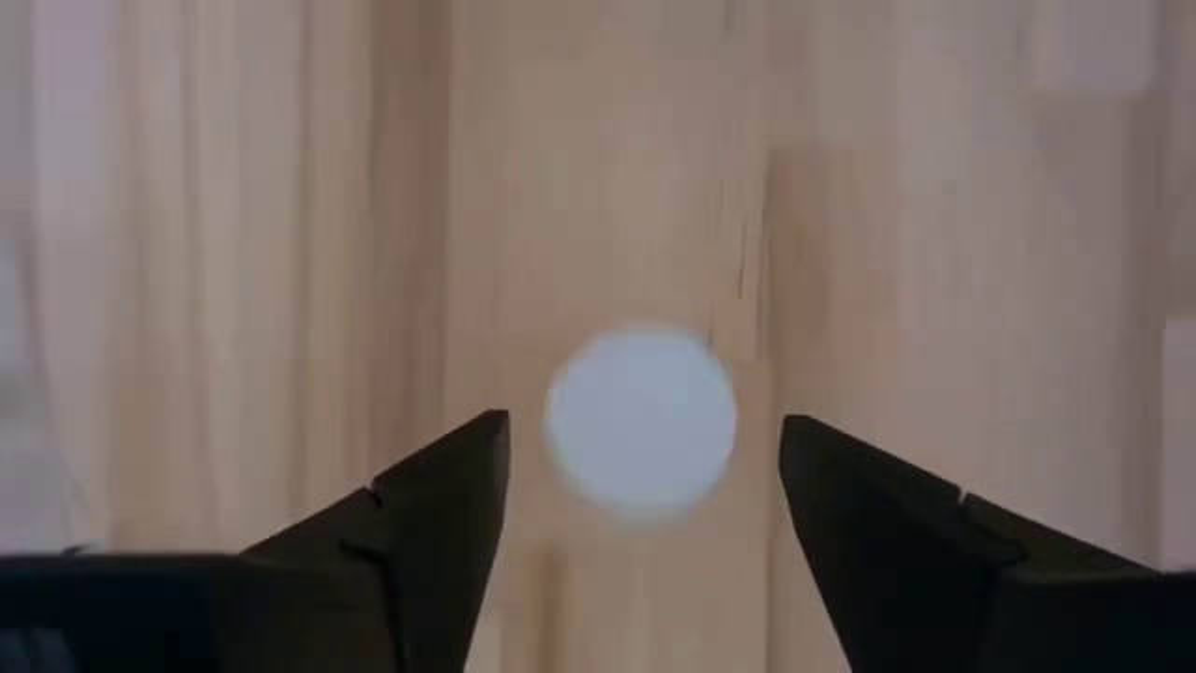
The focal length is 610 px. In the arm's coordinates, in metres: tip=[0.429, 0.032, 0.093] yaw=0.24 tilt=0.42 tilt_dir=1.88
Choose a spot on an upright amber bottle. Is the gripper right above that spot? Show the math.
Upright amber bottle: at (641, 419)
Spot straight below the gripper: (651, 434)
Gap right in the image ≈ -0.002 m
Gap up in the image ≈ 0.004 m
Image right, in the arm's axes = (cos(yaw), sin(yaw)) = (cos(0.24), sin(0.24)) = (0.971, 0.238)
Image up, in the arm's axes = (-sin(yaw), cos(yaw)) = (-0.238, 0.971)
Move = gap right · image right + gap up · image up = -0.002 · (0.971, 0.238) + 0.004 · (-0.238, 0.971) = (-0.003, 0.003) m
Goal = tip + move = (0.429, 0.032) + (-0.003, 0.003) = (0.426, 0.035) m
Length of the move = √((-0.003)² + 0.003²) = 0.004 m
Lined up (within 0.02 m)? 0.004 < 0.02, so yes
